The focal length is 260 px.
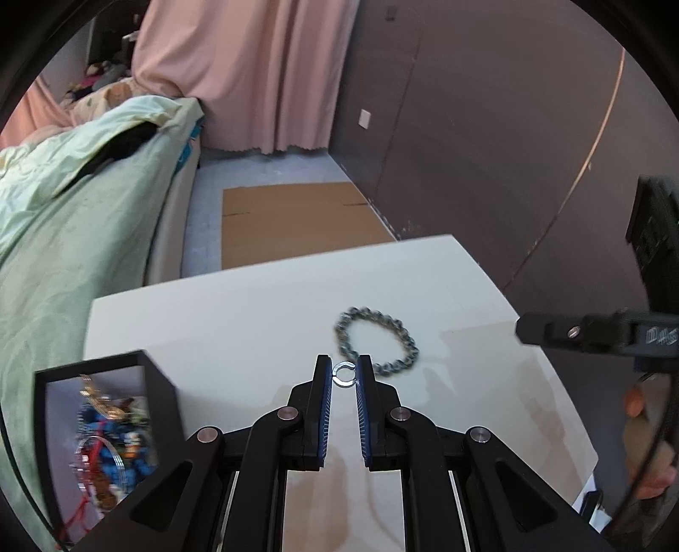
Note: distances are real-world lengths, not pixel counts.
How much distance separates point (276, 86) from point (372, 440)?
59.36 inches

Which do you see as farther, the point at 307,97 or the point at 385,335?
the point at 307,97

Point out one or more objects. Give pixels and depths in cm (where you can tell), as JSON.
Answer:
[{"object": "small silver ring", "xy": [343, 374]}, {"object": "green quilt", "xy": [72, 221]}, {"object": "white table", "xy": [238, 323], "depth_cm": 19.6}, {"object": "dark wall", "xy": [488, 140], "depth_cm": 52.8}, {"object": "black jewelry box", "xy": [106, 429]}]

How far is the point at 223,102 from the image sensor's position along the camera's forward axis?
97.3cm

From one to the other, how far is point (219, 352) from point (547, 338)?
21.7cm

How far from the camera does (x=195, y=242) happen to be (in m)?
0.85

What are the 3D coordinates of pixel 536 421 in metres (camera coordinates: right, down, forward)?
(0.184, 0.120, 0.175)

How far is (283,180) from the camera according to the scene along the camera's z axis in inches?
48.34

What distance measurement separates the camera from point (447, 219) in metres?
0.76

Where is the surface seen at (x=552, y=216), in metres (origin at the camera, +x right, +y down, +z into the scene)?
(0.474, -0.178, 0.424)

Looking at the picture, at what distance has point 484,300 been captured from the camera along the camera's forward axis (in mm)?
261

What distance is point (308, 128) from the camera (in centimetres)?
129.6

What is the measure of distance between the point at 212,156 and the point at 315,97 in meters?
0.71

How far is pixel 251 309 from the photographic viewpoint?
0.679ft

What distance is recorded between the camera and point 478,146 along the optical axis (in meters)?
0.56

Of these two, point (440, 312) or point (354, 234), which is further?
point (354, 234)

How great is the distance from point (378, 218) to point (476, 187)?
1.807ft

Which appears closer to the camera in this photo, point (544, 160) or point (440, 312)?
point (440, 312)
